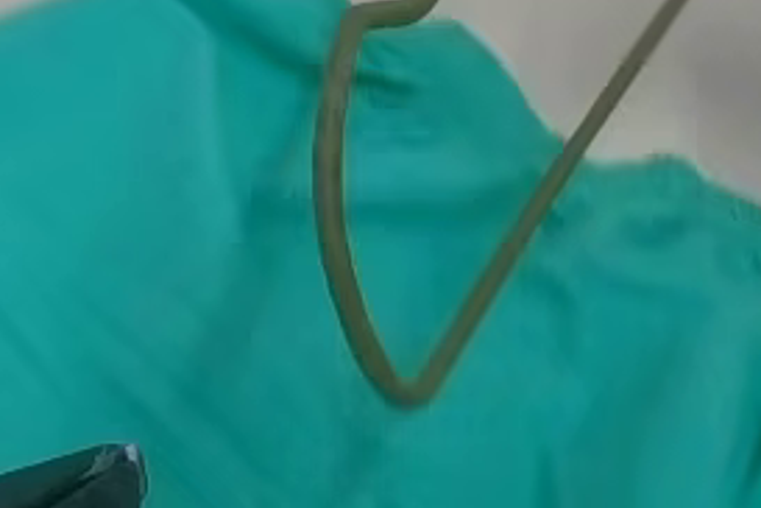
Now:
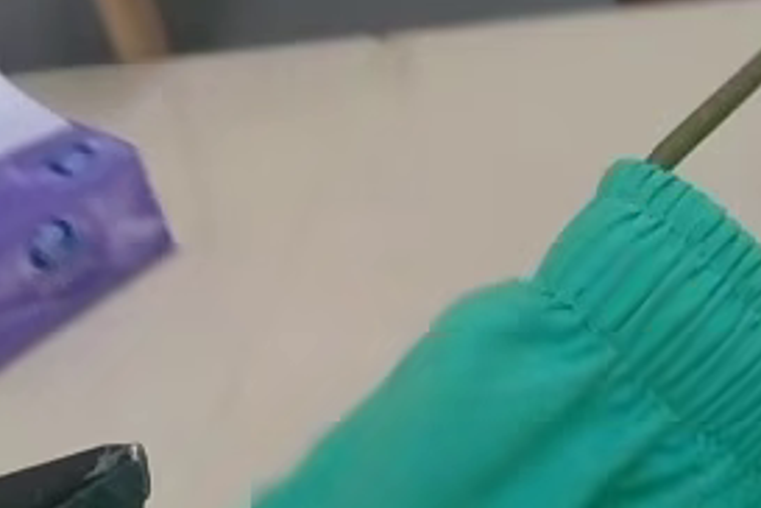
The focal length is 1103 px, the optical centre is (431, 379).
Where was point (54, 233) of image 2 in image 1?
out of view
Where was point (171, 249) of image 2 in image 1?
out of view
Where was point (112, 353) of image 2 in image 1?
out of view
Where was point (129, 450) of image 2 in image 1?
on the gripper
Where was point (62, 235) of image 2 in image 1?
out of view
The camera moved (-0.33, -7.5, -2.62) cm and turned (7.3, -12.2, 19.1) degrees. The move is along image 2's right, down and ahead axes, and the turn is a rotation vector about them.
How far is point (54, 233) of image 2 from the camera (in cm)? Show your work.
Same point in image 1: out of view, so can't triangulate
Depth ≈ 48.9 cm
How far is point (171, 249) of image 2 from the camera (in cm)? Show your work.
Same point in image 1: out of view, so can't triangulate
Depth ≈ 53.6 cm
